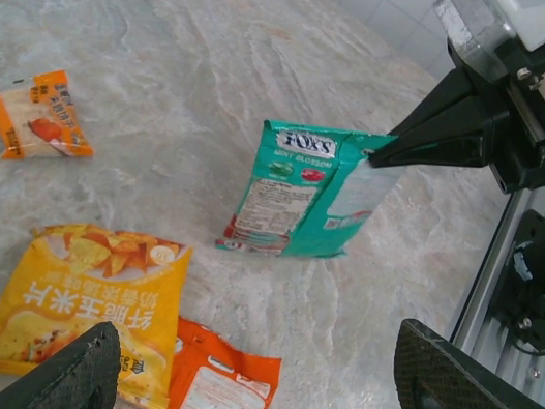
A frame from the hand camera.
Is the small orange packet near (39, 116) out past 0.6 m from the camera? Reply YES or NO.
NO.
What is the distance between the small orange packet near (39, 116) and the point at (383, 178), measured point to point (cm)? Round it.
31 cm.
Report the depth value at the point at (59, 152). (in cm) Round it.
36 cm.
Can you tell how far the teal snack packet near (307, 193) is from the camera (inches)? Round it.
12 in.
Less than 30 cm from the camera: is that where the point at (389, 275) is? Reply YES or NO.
NO.
